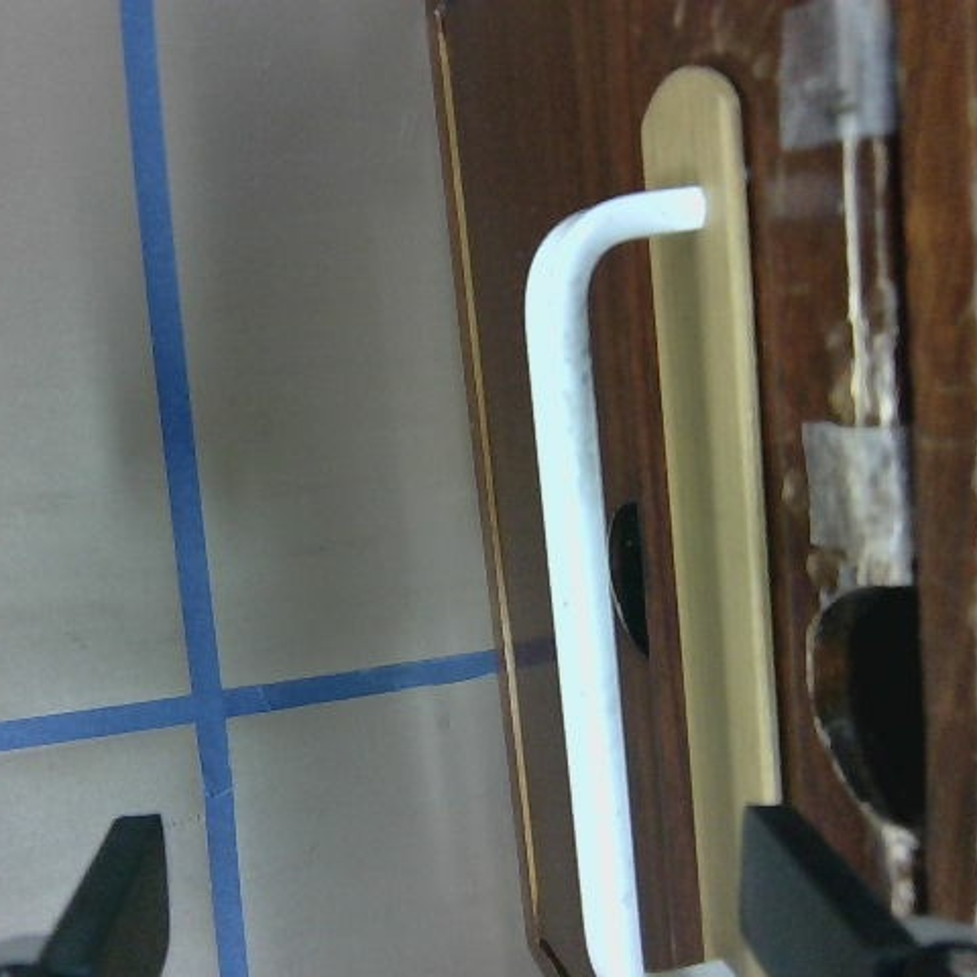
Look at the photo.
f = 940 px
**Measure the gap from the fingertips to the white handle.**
0.099m

